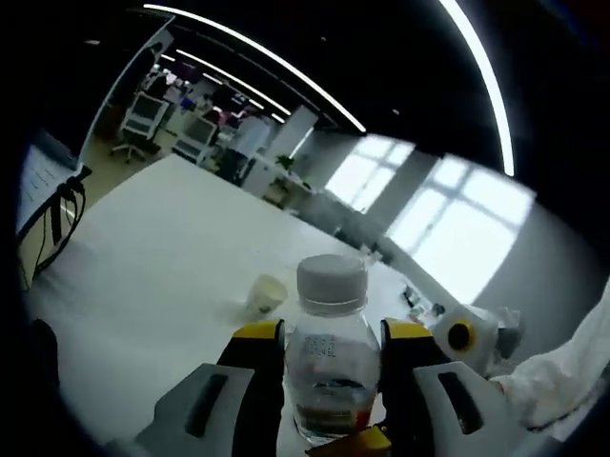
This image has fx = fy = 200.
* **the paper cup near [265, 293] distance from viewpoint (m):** 0.3
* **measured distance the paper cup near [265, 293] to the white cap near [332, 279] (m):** 0.3
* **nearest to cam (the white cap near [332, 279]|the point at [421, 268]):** white cap near [332, 279]
